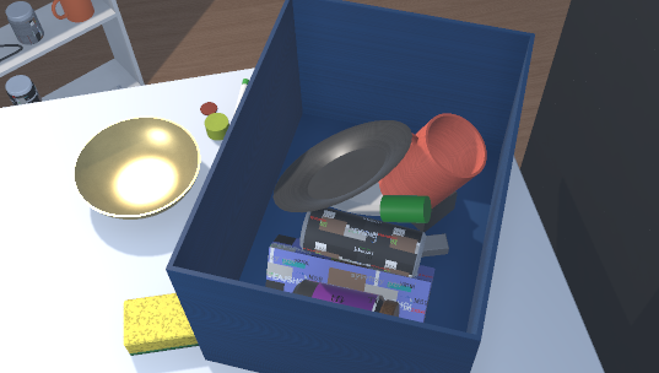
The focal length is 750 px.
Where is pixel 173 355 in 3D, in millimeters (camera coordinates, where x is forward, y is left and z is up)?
(897, 186, -201)

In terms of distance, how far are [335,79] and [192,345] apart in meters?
0.399

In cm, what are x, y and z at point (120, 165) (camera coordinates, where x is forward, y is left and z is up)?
(105.9, 28.9, 2.9)

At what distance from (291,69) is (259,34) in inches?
60.60

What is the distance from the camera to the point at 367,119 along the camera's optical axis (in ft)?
3.541

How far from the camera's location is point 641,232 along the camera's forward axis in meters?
1.088

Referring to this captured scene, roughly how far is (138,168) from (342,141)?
1.098 ft

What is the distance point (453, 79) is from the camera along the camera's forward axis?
0.969m

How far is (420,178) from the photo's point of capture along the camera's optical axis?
2.762 ft

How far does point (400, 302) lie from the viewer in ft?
2.789

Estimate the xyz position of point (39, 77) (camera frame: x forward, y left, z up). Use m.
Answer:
(2.403, 0.899, 0.336)

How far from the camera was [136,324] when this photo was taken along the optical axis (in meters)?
0.887

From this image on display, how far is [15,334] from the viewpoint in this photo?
0.920 meters

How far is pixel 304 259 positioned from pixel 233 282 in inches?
6.67

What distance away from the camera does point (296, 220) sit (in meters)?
1.000

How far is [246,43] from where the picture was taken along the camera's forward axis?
246.7cm

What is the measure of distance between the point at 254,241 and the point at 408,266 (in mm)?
252
